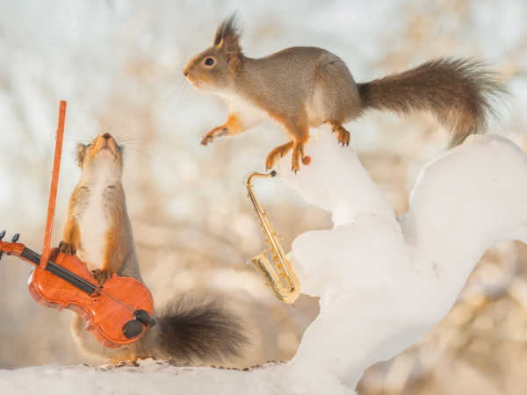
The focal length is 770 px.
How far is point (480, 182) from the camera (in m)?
0.764
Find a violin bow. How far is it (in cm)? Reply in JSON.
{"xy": [54, 186], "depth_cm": 81.2}
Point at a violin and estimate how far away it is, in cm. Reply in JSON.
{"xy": [76, 281], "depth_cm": 83.4}
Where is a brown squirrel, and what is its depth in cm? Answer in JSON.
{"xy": [331, 90], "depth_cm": 85.2}
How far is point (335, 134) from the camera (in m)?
0.842
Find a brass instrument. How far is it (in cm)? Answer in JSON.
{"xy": [263, 264], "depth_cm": 81.7}
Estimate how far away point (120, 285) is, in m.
0.865
